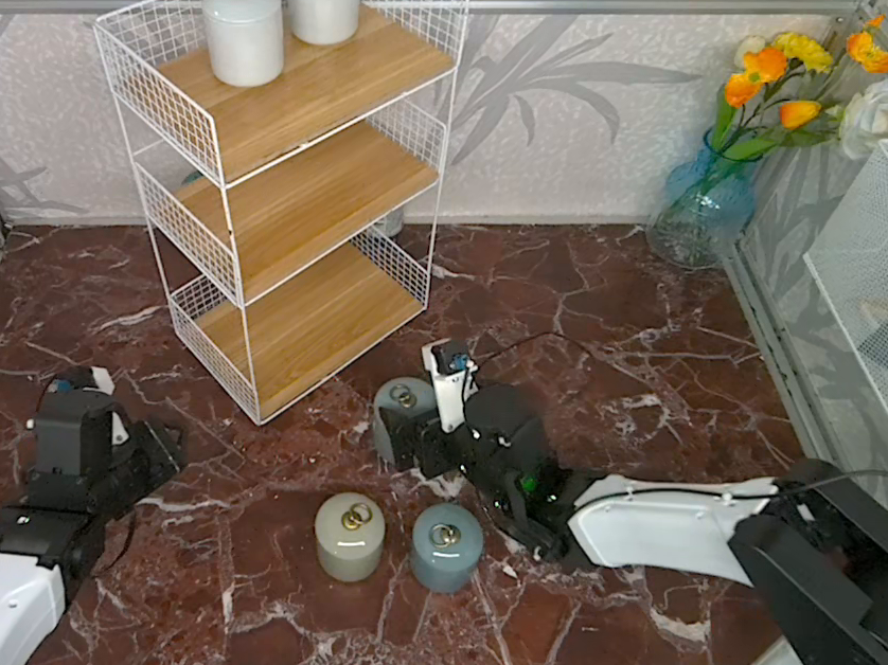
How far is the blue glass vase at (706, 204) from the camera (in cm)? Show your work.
Edges: (675, 265), (736, 144)
Actual size ≈ 19.9 cm
Apparent size = √((736 − 675)² + (265 − 144)²) = 136 px
Focal length ≈ 780 px
Distance from the camera = focal length × actual size / apparent size = 780 × 19.9 / 136 = 114.1 cm
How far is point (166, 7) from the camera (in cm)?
77.7
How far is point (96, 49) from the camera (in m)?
1.037
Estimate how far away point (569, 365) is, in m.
1.064
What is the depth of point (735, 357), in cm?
107.9
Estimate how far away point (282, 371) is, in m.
1.042
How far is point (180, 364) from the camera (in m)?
1.060
